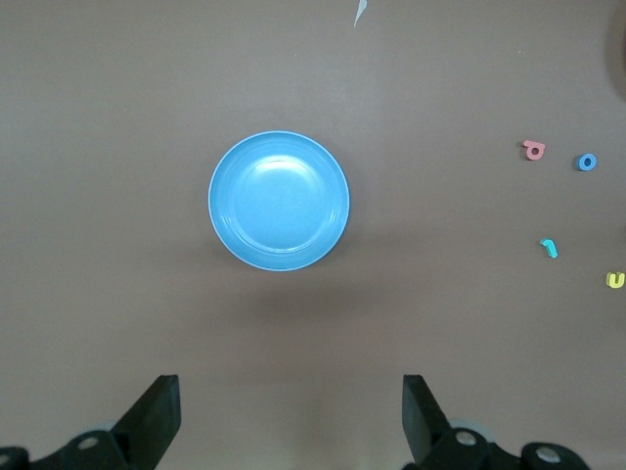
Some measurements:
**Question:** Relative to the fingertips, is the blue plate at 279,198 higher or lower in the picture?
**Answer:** The blue plate at 279,198 is higher in the picture.

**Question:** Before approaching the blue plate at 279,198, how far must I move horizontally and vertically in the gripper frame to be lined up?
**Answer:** It's 4.4 centimetres to the left and 8.7 centimetres up.

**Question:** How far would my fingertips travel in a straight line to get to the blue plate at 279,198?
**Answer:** 40.7 centimetres away.

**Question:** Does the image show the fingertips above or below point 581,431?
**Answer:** In the image, the fingertips are above point 581,431.

